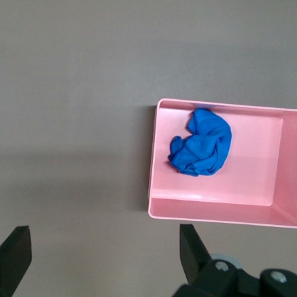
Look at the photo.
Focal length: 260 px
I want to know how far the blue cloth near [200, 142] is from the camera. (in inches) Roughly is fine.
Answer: Estimated at 23 in.
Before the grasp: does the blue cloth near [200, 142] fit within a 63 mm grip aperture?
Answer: No.
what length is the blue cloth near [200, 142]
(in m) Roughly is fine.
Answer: 0.15 m end to end.
